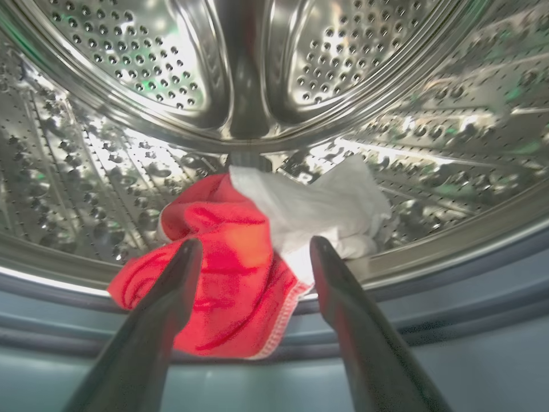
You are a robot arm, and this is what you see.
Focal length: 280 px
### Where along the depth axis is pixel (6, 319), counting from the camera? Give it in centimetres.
12.3 centimetres

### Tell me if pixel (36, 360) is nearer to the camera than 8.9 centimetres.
no

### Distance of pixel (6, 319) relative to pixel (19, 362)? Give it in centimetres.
2.3 centimetres

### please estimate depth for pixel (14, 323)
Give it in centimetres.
12.3 centimetres

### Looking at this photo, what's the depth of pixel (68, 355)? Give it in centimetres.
12.5 centimetres

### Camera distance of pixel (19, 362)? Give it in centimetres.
11.5 centimetres

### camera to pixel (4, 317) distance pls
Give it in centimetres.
12.3 centimetres

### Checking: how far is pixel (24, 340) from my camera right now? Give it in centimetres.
12.1 centimetres

